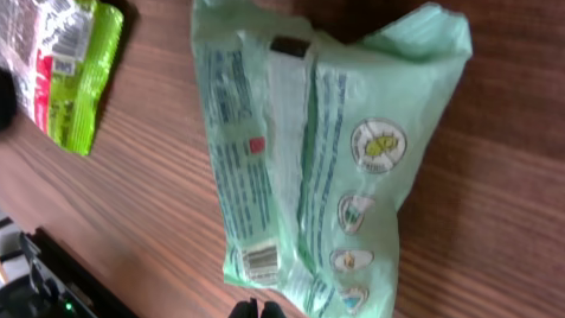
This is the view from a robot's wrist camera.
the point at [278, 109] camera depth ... 3.8 inches.
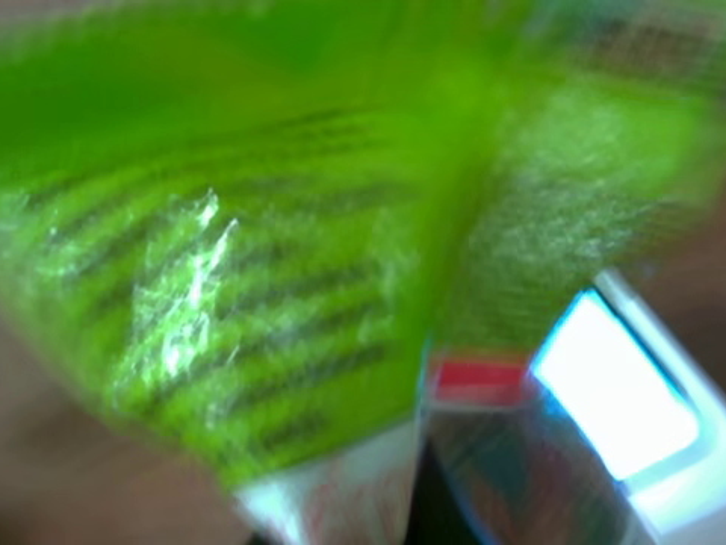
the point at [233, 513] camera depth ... 16.9 inches.
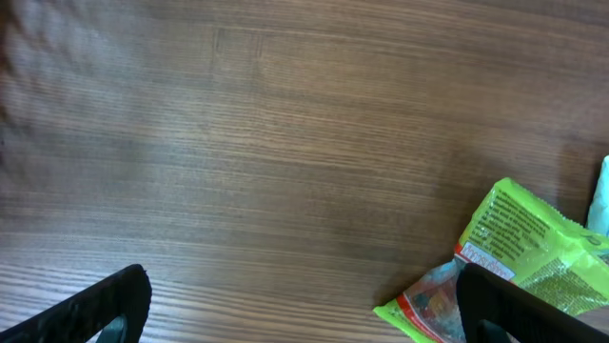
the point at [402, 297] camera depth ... 10.5 inches.
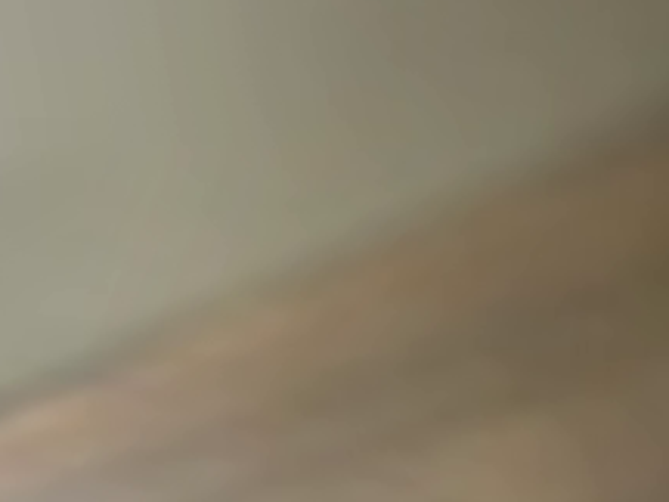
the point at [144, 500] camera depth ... 20.6 inches.
